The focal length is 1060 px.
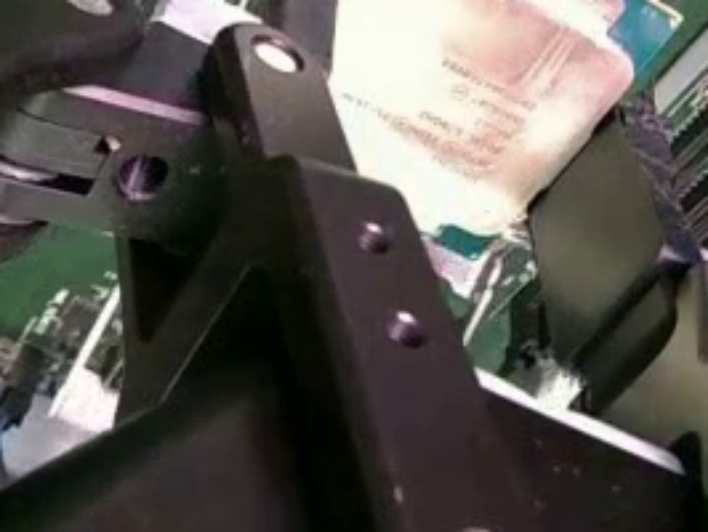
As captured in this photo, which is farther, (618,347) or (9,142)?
(618,347)

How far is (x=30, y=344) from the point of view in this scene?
0.237 metres

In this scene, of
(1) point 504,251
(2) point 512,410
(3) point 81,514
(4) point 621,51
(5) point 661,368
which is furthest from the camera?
(1) point 504,251

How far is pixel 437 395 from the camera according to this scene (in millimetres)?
74

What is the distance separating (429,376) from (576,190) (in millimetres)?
80

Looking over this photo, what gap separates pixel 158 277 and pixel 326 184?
1.17 inches

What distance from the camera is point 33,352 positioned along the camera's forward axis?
238mm

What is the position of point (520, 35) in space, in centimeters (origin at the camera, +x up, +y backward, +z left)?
(3.1, -13.8, -2.2)

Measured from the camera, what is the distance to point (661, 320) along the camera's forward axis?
0.393 feet

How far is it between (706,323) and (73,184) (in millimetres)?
67

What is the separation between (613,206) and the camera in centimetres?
13.9

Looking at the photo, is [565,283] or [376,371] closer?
[376,371]

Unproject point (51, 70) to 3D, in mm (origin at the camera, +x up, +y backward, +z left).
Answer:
(18, -94, 27)

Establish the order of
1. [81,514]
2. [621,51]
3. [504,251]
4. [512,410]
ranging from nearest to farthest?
1. [81,514]
2. [512,410]
3. [621,51]
4. [504,251]

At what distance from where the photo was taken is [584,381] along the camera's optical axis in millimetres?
130

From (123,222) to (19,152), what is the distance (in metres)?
0.013

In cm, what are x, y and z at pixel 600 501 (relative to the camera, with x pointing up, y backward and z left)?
(-1.8, -8.5, -1.9)

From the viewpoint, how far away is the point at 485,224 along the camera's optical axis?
0.163 m

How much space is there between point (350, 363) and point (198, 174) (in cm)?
4.0

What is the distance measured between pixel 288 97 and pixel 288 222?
0.072ft

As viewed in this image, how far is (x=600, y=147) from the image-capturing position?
5.81 inches

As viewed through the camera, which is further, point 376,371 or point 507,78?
point 507,78

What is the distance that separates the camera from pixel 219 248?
0.095 metres
